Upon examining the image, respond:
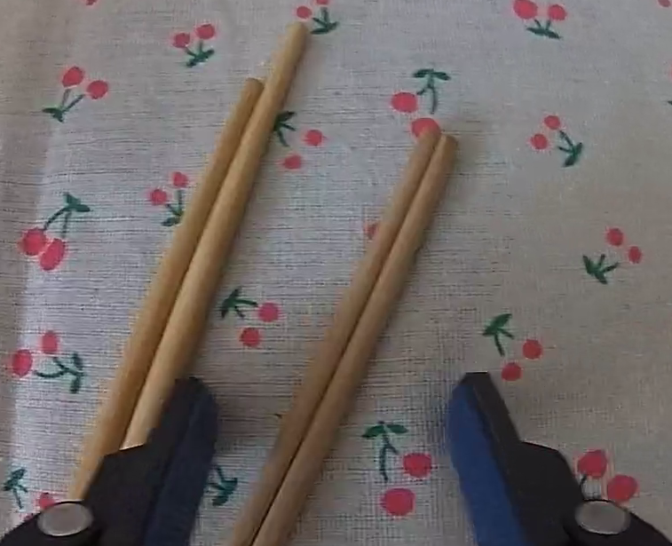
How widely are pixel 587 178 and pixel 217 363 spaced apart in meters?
0.087

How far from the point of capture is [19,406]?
12.4 centimetres

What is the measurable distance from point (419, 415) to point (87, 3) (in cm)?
12.5

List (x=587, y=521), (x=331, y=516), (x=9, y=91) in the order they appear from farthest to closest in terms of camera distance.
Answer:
(x=9, y=91)
(x=331, y=516)
(x=587, y=521)

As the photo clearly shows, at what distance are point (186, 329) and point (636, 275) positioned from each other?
0.094m

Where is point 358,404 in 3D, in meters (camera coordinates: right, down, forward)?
(0.004, 0.025, 0.125)

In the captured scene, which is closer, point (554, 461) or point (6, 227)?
point (554, 461)

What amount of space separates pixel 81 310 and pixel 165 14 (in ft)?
0.238

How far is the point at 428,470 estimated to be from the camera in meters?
0.122

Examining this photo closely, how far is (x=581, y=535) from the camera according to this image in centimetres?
7.7

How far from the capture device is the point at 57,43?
0.144 meters

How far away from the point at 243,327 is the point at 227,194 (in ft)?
0.089

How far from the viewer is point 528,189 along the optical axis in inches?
5.33

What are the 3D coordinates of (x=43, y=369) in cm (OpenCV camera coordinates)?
(-6.0, 2.1, 12.6)

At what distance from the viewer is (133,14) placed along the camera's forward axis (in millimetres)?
146

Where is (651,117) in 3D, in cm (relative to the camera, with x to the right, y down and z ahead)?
(7.4, -3.5, 13.9)

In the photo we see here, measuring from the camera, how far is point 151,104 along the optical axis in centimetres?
14.0

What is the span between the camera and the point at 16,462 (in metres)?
0.122

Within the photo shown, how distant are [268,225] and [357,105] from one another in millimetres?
33

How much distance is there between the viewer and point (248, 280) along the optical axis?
13.1cm

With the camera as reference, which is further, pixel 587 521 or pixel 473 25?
pixel 473 25

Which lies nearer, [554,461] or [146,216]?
[554,461]

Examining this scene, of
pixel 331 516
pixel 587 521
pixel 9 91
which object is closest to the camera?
pixel 587 521
